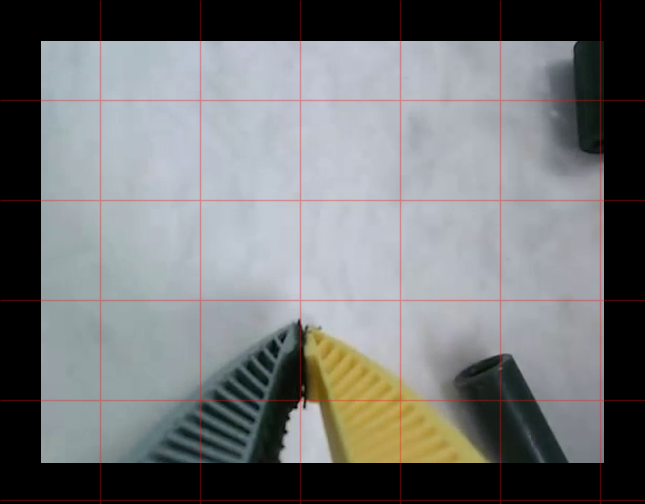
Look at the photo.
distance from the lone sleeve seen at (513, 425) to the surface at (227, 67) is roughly 0.137 m
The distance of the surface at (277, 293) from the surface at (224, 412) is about 0.054 m.
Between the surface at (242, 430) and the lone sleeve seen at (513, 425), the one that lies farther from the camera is the lone sleeve seen at (513, 425).
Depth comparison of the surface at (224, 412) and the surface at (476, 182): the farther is the surface at (476, 182).
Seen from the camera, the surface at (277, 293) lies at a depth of 0.145 m.
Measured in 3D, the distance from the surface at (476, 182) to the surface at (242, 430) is 0.104 m.
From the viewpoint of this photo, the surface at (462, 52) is 0.157 m away.
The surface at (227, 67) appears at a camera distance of 0.156 m.
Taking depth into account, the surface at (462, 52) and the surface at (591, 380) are 0.111 m apart.
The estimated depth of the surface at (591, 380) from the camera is 0.141 m.
